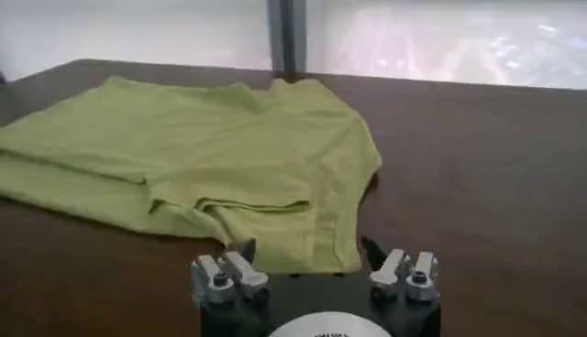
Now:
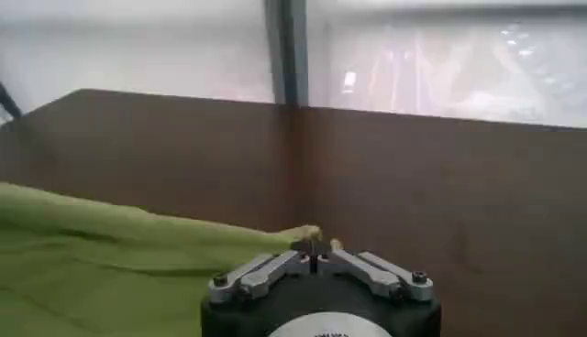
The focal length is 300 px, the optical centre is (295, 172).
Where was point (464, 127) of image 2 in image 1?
[456, 85]
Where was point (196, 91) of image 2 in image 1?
[194, 61]
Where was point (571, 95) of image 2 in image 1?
[557, 68]
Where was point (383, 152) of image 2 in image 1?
[379, 102]
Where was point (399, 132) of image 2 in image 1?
[394, 88]
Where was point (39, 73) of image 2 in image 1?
[33, 41]
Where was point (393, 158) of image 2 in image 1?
[389, 107]
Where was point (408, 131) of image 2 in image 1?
[403, 87]
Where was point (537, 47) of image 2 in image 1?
[527, 18]
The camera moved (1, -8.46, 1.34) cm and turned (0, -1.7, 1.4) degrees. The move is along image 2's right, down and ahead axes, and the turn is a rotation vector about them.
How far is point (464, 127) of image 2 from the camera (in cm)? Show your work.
In image 1: (456, 85)
Lens distortion: small
Corrected for the turn = (456, 85) rotated by (0, 1.7, -1.4) degrees = (465, 79)
Parallax in y = 79 - 127 = -48 px
Pixels from centre = 79 - 172 = -93 px
Depth = (focal length * move down - pixels from centre * move ahead) / parallax = (300 * (-8.46) - (-93) * 1.34) / (-48) = (-2538 - (-124.62)) / (-48) = -2413.38 / (-48) = 50.3 cm
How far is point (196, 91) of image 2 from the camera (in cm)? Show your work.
In image 1: (194, 61)
Lens distortion: small
Corrected for the turn = (194, 61) rotated by (0, 1.7, -1.4) degrees = (201, 64)
Parallax in y = 64 - 91 = -27 px
Pixels from centre = 64 - 172 = -108 px
Depth = (focal length * move down - pixels from centre * move ahead) / parallax = (300 * (-8.46) - (-108) * 1.34) / (-27) = (-2538 - (-144.72)) / (-27) = -2393.28 / (-27) = 88.6 cm
